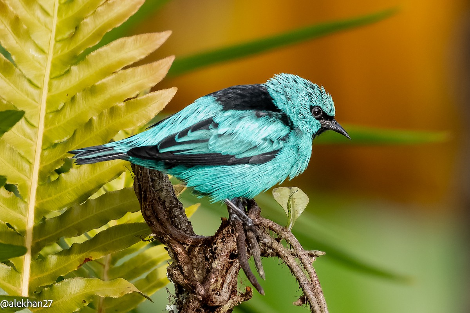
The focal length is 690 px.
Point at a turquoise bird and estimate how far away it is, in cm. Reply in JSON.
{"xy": [233, 137], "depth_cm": 29.0}
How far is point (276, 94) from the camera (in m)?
0.316
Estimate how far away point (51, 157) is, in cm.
26.4
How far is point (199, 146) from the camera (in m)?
0.284
